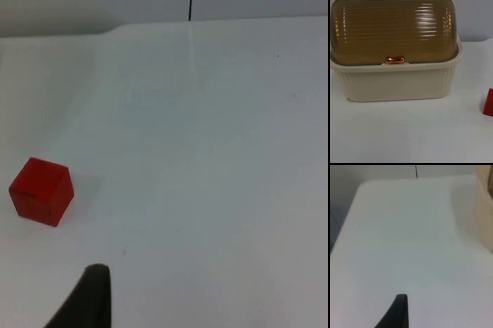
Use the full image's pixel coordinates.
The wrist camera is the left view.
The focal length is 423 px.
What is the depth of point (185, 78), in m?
0.61
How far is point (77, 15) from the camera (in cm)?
70.2
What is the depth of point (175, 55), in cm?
64.7
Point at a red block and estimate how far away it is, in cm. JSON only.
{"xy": [42, 191], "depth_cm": 42.8}
